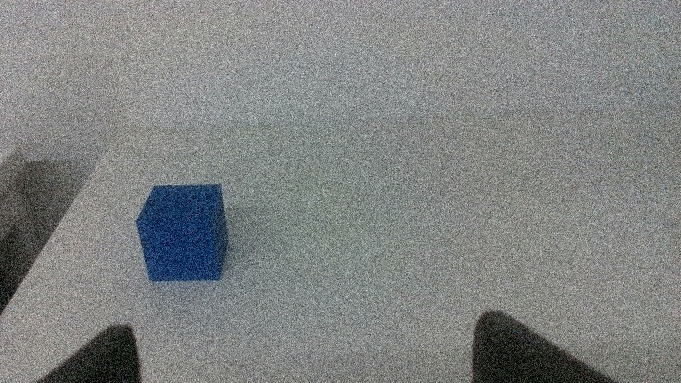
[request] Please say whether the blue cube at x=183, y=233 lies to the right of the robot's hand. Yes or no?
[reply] no
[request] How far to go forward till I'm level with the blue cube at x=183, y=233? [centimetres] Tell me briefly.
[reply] 24 centimetres ahead.
